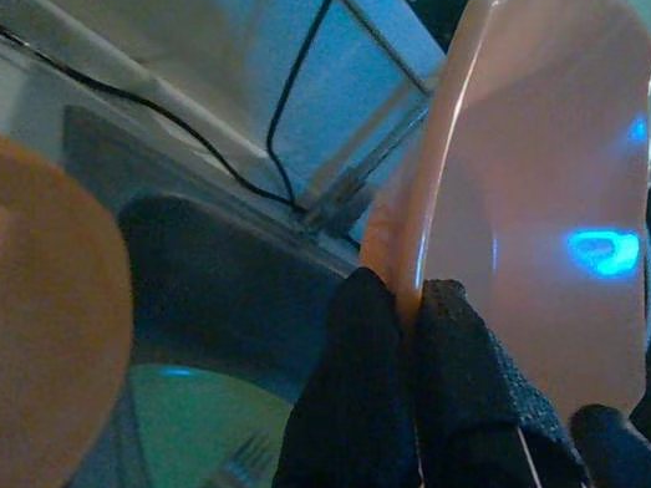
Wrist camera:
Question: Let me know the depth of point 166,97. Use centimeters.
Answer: ~47.5 cm

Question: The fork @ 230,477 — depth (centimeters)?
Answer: ~37.2 cm

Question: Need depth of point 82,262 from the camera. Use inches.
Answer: ~9.2 in

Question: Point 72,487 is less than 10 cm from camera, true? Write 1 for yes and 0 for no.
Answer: 0

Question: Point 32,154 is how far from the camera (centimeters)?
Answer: ~22.8 cm

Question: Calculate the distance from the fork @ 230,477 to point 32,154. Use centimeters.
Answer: ~26.3 cm

